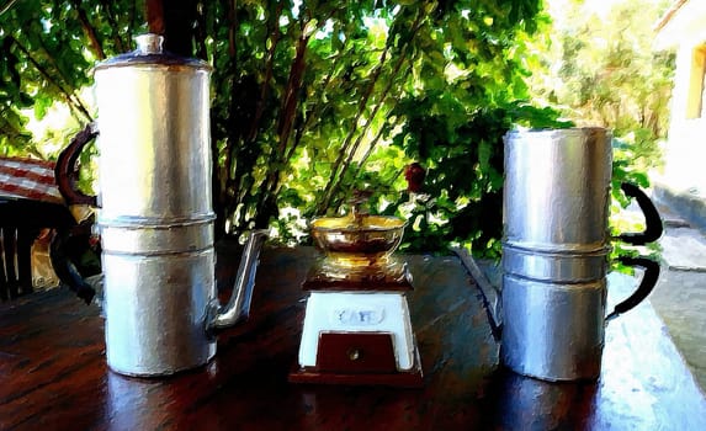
Measured across, the aluminum coffee pot at pixel <160, 214> comes to 14.7 cm.
The estimated length of the aluminum coffee pot at pixel <160, 214> is 30.1 cm.
The object referred to as the wooden grinder base at pixel <359, 362> is roughly 10.9 cm long.
The true length of the coffee pot lid at pixel <152, 56>, not its pixel size, is 9.8 cm.
